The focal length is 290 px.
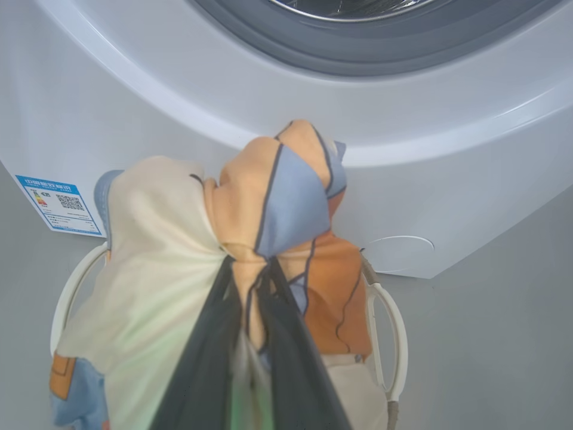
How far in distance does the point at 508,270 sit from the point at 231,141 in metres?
0.534

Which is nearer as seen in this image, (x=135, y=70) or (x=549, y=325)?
(x=135, y=70)

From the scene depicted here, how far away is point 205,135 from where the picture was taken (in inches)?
9.00

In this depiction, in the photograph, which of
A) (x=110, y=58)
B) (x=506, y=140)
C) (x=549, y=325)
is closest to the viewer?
(x=110, y=58)

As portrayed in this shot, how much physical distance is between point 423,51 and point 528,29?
62 mm

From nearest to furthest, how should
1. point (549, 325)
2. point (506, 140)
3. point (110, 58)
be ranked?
point (110, 58) → point (506, 140) → point (549, 325)

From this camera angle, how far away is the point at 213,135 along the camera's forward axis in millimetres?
230

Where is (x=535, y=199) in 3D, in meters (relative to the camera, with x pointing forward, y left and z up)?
(0.299, -0.238, 0.015)

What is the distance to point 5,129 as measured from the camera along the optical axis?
0.220 metres

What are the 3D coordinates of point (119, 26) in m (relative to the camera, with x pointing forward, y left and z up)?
(0.171, 0.106, 0.120)

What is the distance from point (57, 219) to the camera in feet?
1.099

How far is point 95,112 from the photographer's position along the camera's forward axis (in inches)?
8.20

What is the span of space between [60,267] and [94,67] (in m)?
0.284

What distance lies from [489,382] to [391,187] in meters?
0.323

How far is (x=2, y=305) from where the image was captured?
0.307m

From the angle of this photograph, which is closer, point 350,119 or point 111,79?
point 111,79

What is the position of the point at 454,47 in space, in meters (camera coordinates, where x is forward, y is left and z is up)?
(0.195, -0.109, 0.109)

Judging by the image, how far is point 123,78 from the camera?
0.188 meters

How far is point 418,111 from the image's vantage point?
234 millimetres

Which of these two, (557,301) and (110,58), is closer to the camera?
(110,58)

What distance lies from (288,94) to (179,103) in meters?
0.082

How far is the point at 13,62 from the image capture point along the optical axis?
6.80 inches

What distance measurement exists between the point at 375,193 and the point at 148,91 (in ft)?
0.713
